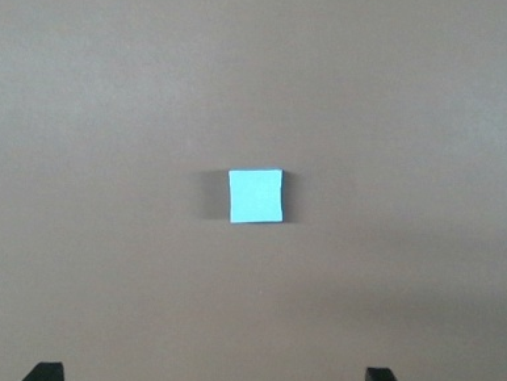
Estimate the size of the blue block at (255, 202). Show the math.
Real size: about 6.3 cm
Endpoints: (255, 169), (256, 223)
Apparent size = sqrt((256 - 255)^2 + (223 - 169)^2) = 54 px
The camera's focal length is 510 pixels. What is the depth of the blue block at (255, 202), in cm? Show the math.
Depth = focal length * real size / apparent size = 510 * 6.3 / 54 = 59.5 cm
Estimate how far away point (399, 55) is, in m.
0.624
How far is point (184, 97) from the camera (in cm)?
63.5
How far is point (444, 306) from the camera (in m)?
0.654
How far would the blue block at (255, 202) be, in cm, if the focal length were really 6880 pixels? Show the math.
Depth = focal length * real size / apparent size = 6880 * 6.3 / 54 = 802.7 cm
